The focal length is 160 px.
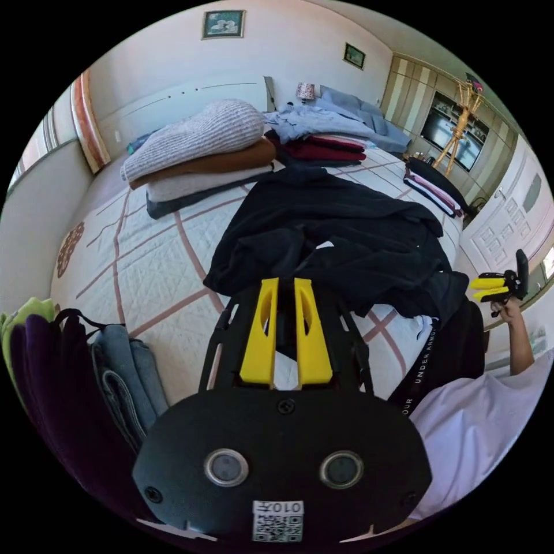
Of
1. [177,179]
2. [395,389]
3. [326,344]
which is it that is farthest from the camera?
[177,179]

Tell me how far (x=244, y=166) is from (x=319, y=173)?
19.1cm

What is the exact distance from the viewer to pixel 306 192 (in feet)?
1.147

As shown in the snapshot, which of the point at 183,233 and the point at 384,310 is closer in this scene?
the point at 384,310

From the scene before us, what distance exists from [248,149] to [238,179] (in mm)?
84

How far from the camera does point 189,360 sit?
197mm

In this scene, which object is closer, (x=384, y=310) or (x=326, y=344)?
(x=326, y=344)

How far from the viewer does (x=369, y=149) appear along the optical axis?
2.349ft

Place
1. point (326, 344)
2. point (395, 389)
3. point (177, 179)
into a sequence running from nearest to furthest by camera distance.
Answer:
point (326, 344) < point (395, 389) < point (177, 179)

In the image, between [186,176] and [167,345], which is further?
[186,176]

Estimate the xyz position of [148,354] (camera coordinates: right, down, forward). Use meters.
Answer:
(-0.190, 0.104, 0.175)

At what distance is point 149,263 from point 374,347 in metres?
0.437

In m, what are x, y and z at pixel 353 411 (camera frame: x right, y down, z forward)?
(0.027, 0.046, 0.043)

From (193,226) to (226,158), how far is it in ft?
0.573

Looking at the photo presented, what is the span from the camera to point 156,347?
0.199 m

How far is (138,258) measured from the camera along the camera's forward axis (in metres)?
0.270

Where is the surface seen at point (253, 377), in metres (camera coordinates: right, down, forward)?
(-0.011, 0.040, 0.062)

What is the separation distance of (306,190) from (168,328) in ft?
1.336

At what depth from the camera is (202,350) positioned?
0.206 metres

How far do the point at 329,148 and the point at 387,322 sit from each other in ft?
1.770

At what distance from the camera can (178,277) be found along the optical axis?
256mm

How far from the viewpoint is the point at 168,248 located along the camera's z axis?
28.4 centimetres

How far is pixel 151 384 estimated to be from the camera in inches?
6.07
